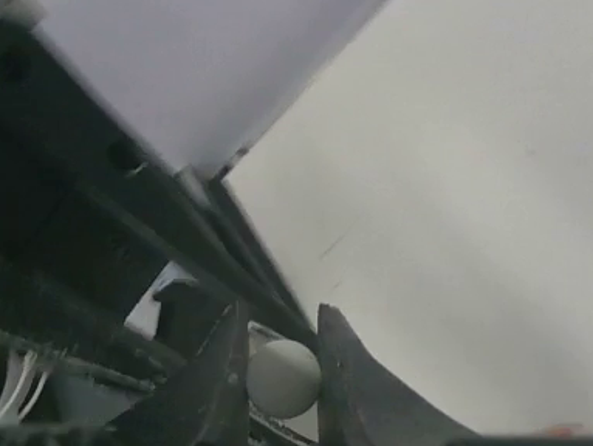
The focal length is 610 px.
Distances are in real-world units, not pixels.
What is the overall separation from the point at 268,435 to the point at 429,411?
0.254ft

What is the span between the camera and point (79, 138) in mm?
145

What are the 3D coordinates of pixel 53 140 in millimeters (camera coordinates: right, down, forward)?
(-57, -19, 142)

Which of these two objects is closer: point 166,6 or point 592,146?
point 592,146

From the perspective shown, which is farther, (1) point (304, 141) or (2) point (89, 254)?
(1) point (304, 141)

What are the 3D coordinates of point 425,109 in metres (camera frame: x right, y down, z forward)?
(0.136, -0.120, 0.643)

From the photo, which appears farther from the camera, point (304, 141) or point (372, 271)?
point (304, 141)

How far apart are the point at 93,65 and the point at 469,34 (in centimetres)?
42.8

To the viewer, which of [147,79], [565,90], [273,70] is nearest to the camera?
[565,90]

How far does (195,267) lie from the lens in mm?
155

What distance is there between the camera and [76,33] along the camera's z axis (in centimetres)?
68.4

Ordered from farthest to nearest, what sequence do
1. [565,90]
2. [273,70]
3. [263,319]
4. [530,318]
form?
1. [273,70]
2. [565,90]
3. [530,318]
4. [263,319]

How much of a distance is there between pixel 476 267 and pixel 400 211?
105 mm

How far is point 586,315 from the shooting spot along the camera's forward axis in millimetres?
472

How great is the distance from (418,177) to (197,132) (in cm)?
35.2

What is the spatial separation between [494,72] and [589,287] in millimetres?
241

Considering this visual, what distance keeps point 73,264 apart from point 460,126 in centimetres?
50.1

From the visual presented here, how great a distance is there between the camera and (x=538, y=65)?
580 mm

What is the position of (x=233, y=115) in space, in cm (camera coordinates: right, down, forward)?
(-8.8, -14.9, 84.7)

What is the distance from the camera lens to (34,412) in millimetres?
810

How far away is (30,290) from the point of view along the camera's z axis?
0.475ft

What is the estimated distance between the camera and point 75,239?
17.3 centimetres

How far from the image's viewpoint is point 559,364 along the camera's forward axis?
1.543ft
